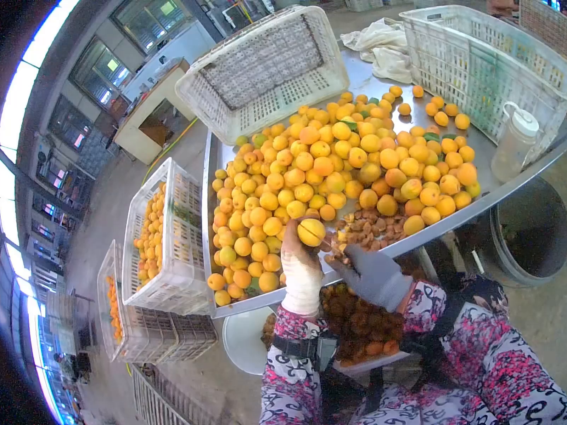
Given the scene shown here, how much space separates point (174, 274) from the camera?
1.744 ft

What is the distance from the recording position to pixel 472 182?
0.322m

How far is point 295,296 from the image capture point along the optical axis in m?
0.308

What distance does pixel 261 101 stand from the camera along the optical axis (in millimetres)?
848

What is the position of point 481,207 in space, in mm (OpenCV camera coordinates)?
(387, -11, 294)

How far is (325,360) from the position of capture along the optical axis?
10.92 inches

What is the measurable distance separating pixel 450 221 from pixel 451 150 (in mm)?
201

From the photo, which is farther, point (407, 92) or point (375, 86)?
point (375, 86)

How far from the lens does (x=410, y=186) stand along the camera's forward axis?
0.375 metres

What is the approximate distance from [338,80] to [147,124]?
2336mm

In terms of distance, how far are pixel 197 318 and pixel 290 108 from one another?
1.028 m

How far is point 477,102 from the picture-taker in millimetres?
335

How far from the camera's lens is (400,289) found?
0.248 metres

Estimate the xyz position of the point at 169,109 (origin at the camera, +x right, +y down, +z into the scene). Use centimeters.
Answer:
(-156.4, -133.2, 235.6)

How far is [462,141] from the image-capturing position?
37.2cm

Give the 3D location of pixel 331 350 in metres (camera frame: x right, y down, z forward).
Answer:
(0.065, 0.212, 0.276)

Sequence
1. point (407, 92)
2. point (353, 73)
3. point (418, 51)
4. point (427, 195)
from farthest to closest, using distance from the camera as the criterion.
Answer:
point (353, 73) > point (407, 92) > point (418, 51) > point (427, 195)

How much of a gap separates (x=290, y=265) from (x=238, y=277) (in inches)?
9.26

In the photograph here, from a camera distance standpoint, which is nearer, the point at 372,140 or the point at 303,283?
the point at 303,283

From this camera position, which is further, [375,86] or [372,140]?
[375,86]

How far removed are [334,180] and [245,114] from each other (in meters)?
0.591

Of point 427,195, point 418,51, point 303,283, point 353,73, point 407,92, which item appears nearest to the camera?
point 303,283

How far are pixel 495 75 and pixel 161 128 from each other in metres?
2.784
